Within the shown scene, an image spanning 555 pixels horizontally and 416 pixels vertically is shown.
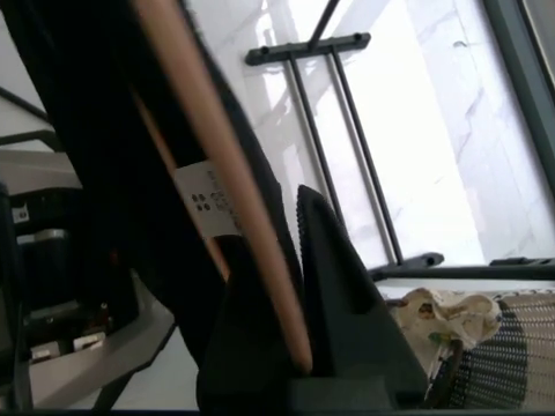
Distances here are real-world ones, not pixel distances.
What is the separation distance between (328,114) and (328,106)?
0.027 metres

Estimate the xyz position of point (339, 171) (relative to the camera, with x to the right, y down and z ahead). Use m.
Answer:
(0.184, -0.114, 1.153)

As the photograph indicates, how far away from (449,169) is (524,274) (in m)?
0.566

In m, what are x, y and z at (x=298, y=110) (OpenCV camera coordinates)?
(0.062, -0.304, 1.160)

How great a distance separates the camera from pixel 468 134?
121.1 centimetres

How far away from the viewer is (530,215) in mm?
1210

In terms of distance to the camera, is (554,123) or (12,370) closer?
(12,370)

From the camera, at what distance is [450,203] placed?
1.174 metres

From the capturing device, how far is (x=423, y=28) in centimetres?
125.6

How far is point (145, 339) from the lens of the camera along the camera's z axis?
63.1 cm

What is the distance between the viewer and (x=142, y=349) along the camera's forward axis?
628mm

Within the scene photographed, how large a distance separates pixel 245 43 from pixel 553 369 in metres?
1.141

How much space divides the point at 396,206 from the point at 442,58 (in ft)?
1.725

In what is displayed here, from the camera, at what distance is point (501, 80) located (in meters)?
1.267

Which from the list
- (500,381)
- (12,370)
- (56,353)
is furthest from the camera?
(500,381)

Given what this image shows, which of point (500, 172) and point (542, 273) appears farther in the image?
point (500, 172)

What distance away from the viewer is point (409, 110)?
1.207 meters

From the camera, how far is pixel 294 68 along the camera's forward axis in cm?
116.5

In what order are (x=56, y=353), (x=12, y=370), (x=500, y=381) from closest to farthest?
(x=12, y=370)
(x=56, y=353)
(x=500, y=381)

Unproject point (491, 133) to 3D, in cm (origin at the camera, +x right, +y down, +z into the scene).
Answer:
(67.5, -23.8, 121.9)

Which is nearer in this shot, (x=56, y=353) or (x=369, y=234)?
(x=56, y=353)

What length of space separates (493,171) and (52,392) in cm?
127.3

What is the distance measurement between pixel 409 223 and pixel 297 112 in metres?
0.481
